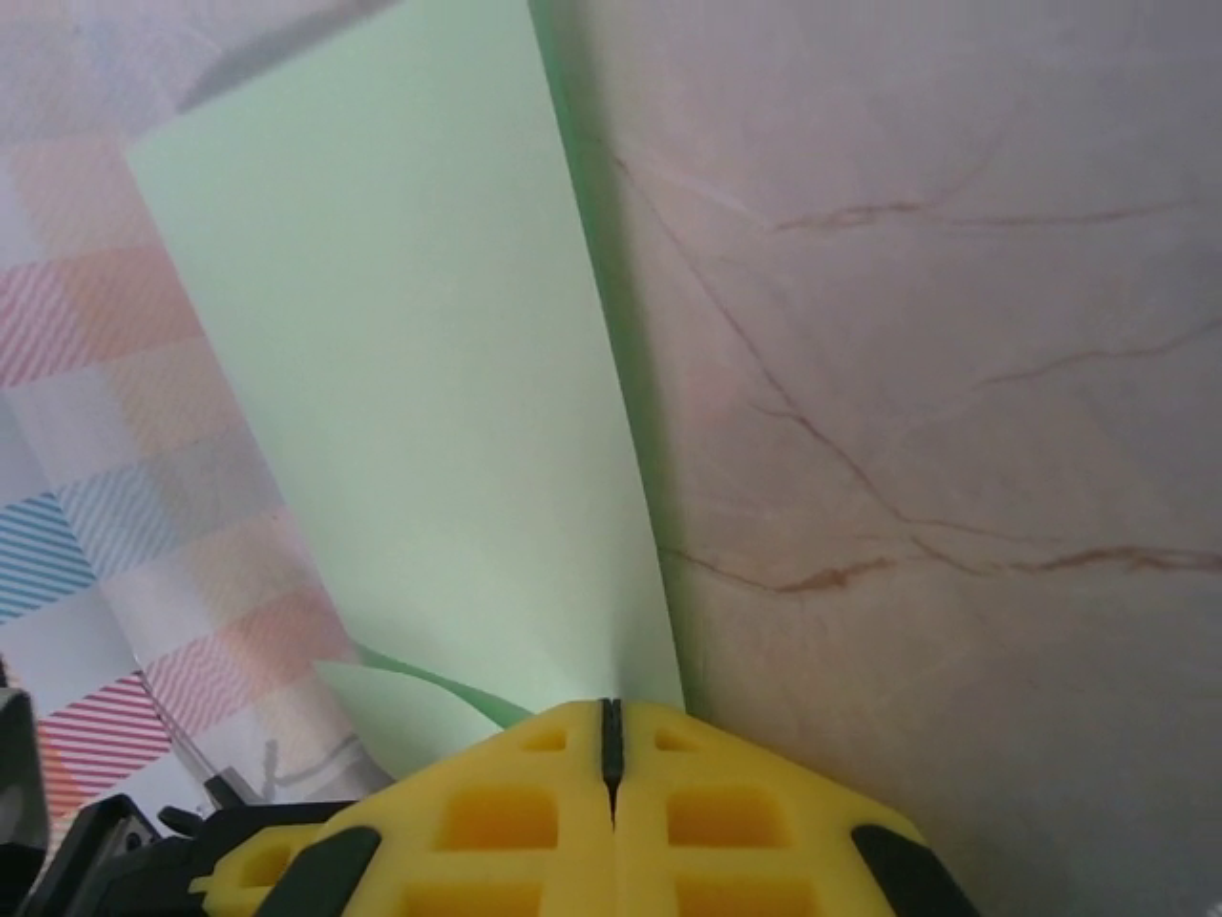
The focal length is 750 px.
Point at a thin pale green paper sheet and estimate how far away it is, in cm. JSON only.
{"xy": [367, 211], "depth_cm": 9.6}
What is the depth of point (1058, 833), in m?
0.061
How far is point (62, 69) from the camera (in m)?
0.163
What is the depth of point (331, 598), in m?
0.171
